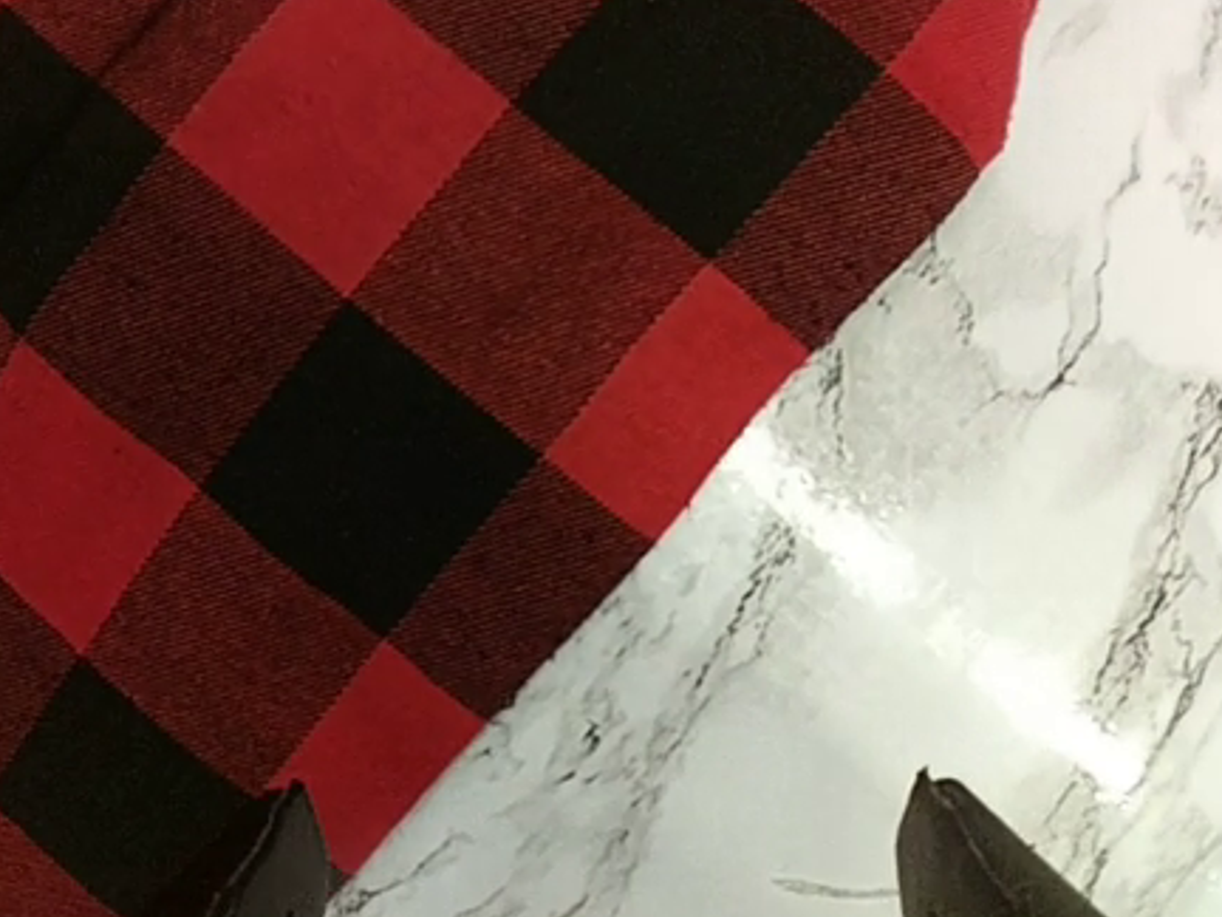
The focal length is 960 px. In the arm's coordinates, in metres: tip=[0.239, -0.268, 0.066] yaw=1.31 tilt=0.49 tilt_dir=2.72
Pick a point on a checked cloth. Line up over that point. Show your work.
Checked cloth: pixel (298, 114)
Going straight down, the gripper lands at: (584, 685)
Gap right in the picture ≈ -0.044 m
Gap up in the picture ≈ 0.092 m
Picture right, in the arm's axes = (cos(yaw), sin(yaw)) = (cos(1.31), sin(1.31)) = (0.258, 0.966)
Picture up, in the arm's axes = (-sin(yaw), cos(yaw)) = (-0.966, 0.258)
Move = gap right × picture right + gap up × picture up = -0.044 × (0.258, 0.966) + 0.092 × (-0.966, 0.258) = (-0.100, -0.019) m
New position = tip + move = (0.239, -0.268) + (-0.100, -0.019) = (0.139, -0.287) m
Length of the move = √((-0.100)² + (-0.019)²) = 0.102 m
Lined up before the move (within 0.02 m)? 0.102 ≥ 0.02, so no
